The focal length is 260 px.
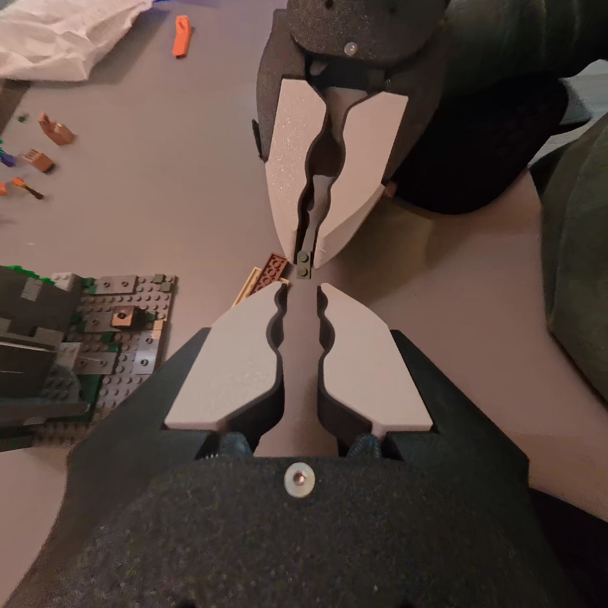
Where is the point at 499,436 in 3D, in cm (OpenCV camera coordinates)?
(4.7, 3.2, 6.2)

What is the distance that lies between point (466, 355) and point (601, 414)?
3.02 inches

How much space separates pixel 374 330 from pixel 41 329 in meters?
0.23

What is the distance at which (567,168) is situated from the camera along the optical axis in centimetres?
18.5

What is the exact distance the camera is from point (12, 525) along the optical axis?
163 millimetres

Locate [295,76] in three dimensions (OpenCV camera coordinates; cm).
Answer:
(-0.4, -11.6, 13.0)

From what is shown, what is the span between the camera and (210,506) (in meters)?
0.04

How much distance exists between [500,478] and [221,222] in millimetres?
240

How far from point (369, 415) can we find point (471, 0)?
268 mm

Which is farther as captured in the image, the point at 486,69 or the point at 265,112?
the point at 486,69

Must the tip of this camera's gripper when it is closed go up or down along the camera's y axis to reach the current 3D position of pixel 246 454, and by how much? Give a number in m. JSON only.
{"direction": "down", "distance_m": 0.042}

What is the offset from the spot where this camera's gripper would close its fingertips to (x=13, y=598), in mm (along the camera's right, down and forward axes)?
(-42, 53, -105)

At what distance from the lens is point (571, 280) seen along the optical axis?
15.5 centimetres

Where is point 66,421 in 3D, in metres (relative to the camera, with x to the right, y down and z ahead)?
(-0.166, 0.082, 0.178)

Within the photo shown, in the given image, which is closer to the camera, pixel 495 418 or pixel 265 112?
pixel 265 112

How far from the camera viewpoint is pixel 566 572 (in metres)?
0.12

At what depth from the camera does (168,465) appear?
54 millimetres

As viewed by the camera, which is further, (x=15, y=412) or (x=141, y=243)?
(x=141, y=243)

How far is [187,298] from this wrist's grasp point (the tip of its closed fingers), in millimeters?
113

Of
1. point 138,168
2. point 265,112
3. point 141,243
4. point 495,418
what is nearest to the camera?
point 265,112

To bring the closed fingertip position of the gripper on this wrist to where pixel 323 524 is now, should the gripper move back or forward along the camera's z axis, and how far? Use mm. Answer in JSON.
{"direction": "back", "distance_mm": 100}

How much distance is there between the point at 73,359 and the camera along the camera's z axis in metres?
0.19

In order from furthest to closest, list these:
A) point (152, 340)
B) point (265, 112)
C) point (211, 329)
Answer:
point (152, 340) → point (265, 112) → point (211, 329)

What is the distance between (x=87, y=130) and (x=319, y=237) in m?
0.35

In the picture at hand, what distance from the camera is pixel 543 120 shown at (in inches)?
8.25

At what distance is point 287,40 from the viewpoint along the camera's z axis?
128 mm

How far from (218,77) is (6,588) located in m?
0.48
